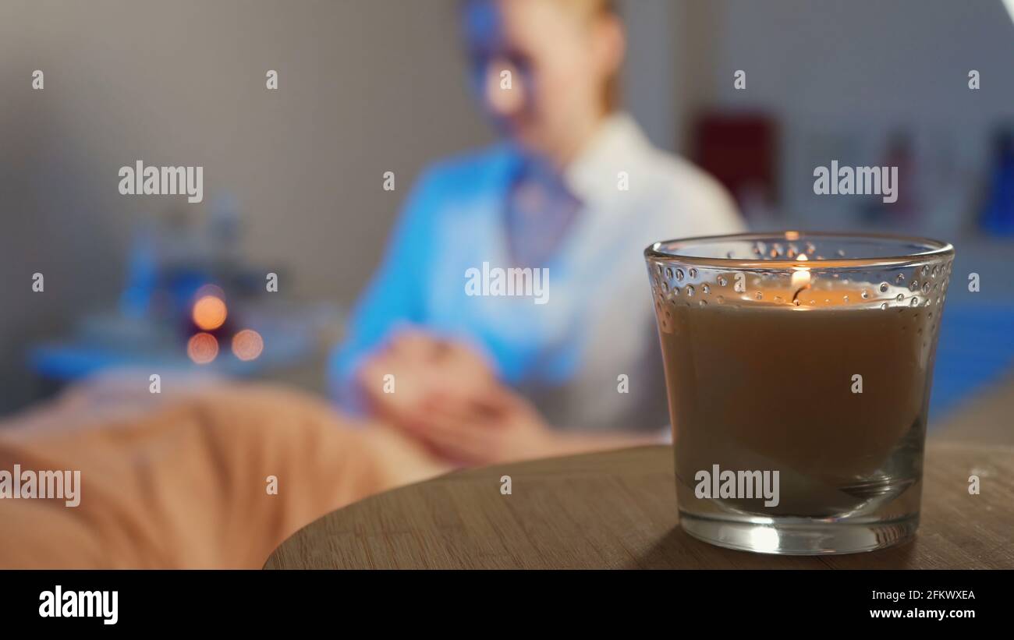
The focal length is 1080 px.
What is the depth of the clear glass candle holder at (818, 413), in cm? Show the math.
Edges: (799, 232), (799, 556)
Actual size ≈ 15.6 cm
Apparent size = 556 - 232 = 324 px
Distance from the camera = focal length × actual size / apparent size = 1080 × 15.6 / 324 = 52.0 cm
